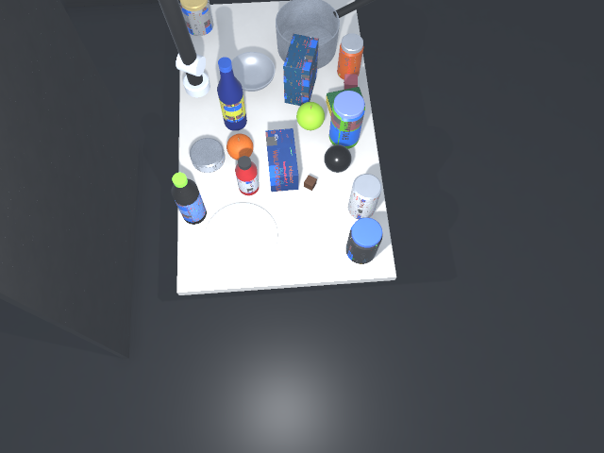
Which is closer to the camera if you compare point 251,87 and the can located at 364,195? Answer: the can located at 364,195
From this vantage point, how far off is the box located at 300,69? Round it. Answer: 1.3 metres
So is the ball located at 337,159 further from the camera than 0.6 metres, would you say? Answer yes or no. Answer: yes
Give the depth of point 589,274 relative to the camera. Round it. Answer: 2.1 metres
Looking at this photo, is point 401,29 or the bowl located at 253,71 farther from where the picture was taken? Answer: point 401,29
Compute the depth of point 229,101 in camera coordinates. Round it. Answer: 1.3 metres
